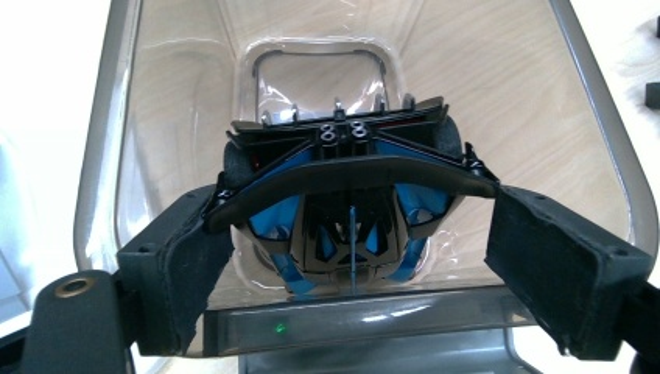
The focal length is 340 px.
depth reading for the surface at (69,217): 21 cm
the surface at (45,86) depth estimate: 24 cm
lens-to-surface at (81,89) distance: 24 cm
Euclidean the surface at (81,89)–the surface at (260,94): 13 cm
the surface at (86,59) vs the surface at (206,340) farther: the surface at (86,59)
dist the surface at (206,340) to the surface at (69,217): 20 cm
